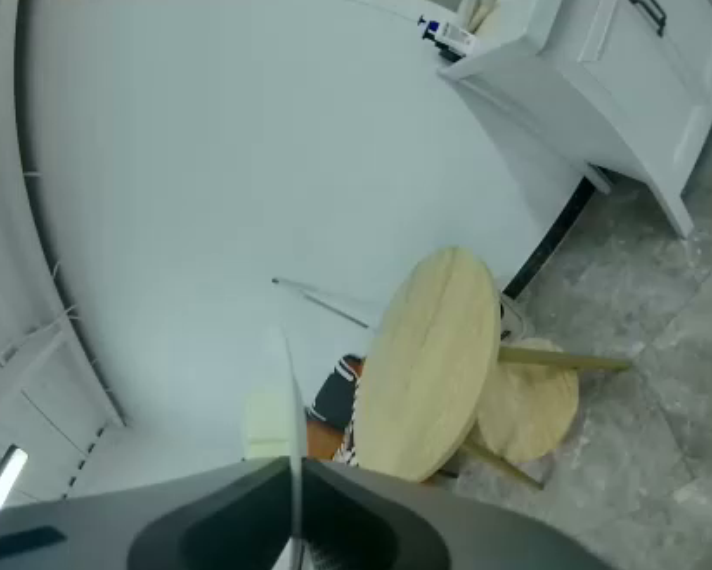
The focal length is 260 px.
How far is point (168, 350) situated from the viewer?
58.84 inches

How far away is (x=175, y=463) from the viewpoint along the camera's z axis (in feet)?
6.817

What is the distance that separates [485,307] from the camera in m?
0.410

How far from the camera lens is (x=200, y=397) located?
178.7cm

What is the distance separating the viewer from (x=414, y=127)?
35.17 inches

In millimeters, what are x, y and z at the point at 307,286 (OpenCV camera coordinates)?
(-229, 5, 1238)

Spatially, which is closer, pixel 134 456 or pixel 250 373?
pixel 250 373

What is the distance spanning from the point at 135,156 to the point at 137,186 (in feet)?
0.450

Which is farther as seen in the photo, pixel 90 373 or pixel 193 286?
pixel 90 373

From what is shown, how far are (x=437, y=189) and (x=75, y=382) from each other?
3.209m

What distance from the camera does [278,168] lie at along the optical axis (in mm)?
956

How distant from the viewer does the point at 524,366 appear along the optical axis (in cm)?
76.0

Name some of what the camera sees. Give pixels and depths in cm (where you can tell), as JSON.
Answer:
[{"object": "table", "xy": [437, 354], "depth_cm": 49.5}, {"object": "plate", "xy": [288, 387]}, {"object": "stool", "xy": [532, 406], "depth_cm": 65.8}]

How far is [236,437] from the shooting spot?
7.103ft

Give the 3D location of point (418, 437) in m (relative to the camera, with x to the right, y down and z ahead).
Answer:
(0.120, 0.265, 0.419)

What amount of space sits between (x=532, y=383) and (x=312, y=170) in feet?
3.363

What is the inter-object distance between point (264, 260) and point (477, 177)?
3.107 ft
